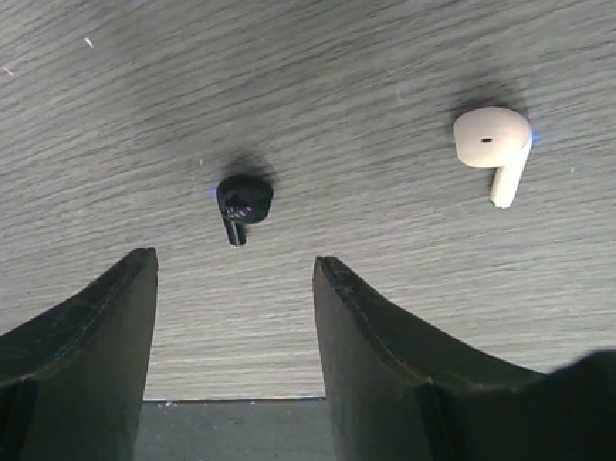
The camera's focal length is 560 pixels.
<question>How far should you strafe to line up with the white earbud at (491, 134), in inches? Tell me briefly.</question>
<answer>For the white earbud at (491, 134): 2.5 inches to the right.</answer>
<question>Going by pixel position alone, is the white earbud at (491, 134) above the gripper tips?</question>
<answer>Yes.</answer>
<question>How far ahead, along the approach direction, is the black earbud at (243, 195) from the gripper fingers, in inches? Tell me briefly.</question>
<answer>Still 1.1 inches.</answer>
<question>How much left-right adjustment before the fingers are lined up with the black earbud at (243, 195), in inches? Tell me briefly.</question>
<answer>Close to 0.1 inches to the right.</answer>
